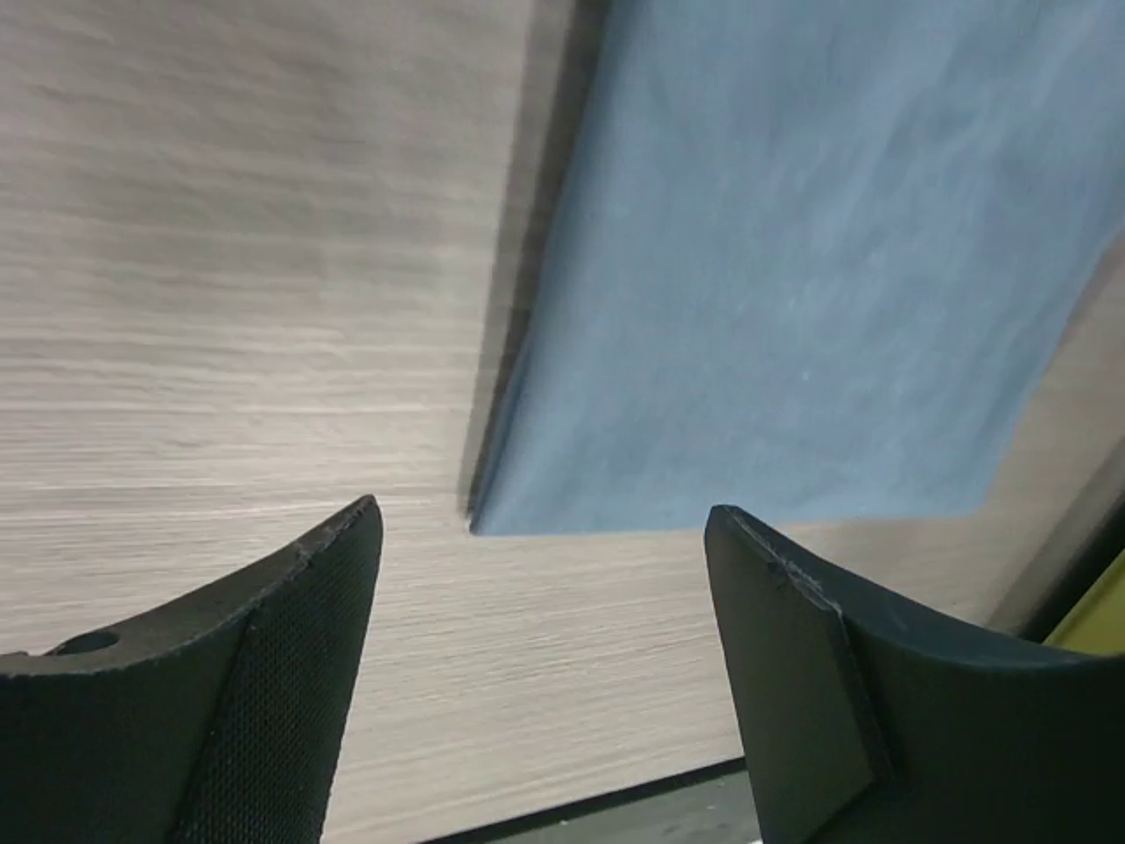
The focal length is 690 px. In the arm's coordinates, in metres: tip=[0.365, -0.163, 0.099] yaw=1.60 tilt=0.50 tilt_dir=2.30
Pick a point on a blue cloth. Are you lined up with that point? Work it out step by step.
Blue cloth: pixel (837, 215)
Going straight down, the gripper lands at: (447, 354)
Gap right in the picture ≈ 0.142 m
Gap up in the picture ≈ 0.030 m
Picture right, in the arm's axes = (cos(yaw), sin(yaw)) = (cos(1.60), sin(1.60)) = (-0.029, 1.000)
Picture up, in the arm's axes = (-sin(yaw), cos(yaw)) = (-1.000, -0.029)
Move = gap right * picture right + gap up * picture up = 0.142 * (-0.029, 1.000) + 0.030 * (-1.000, -0.029) = (-0.034, 0.141) m
New position = tip + move = (0.365, -0.163) + (-0.034, 0.141) = (0.331, -0.022) m
Distance to move = sqrt((-0.034)^2 + 0.141^2) = 0.145 m
Lined up (within 0.02 m)? 0.145 >= 0.02, so no
